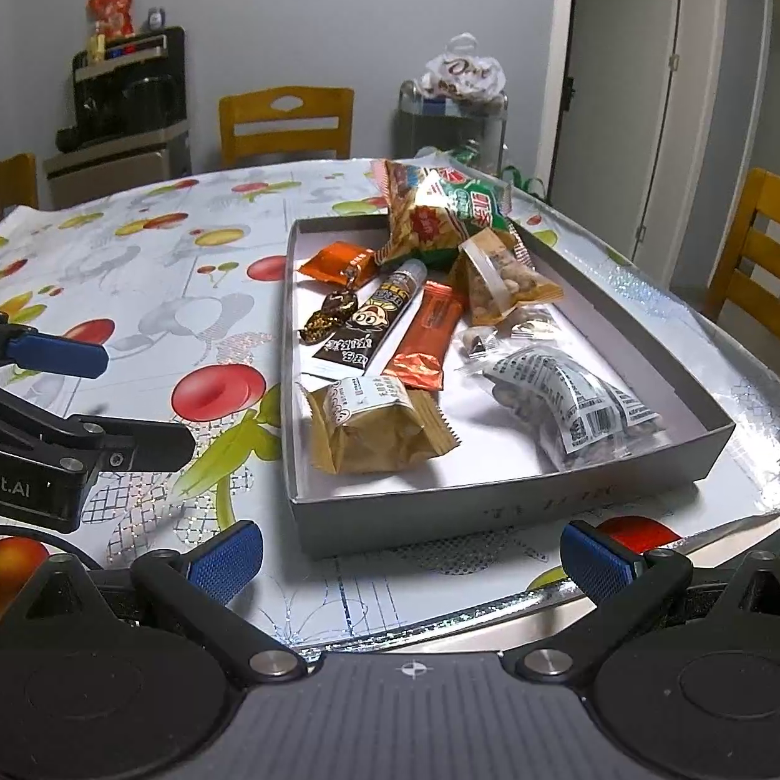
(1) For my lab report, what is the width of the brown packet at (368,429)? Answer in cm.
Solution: around 5.6 cm
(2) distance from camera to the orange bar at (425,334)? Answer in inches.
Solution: around 10.4 in
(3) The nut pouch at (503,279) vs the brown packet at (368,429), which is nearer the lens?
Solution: the brown packet
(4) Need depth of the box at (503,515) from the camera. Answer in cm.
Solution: around 16.8 cm
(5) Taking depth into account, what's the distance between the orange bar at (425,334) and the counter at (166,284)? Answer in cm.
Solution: around 24.5 cm
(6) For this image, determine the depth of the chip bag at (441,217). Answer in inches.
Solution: around 12.2 in
